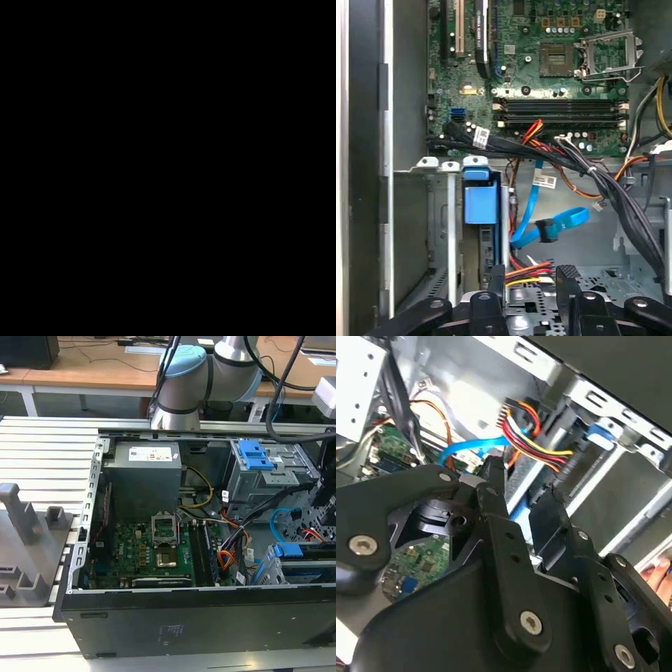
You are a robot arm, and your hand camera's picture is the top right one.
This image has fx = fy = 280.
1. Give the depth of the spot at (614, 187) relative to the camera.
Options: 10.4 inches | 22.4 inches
10.4 inches
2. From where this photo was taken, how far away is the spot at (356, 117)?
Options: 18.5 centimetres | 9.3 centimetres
18.5 centimetres
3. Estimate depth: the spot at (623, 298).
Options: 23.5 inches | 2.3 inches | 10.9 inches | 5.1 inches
10.9 inches
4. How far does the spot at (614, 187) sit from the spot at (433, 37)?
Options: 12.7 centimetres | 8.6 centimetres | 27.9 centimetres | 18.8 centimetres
27.9 centimetres
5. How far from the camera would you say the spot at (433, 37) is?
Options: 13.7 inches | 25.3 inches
13.7 inches
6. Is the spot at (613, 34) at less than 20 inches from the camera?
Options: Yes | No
Yes
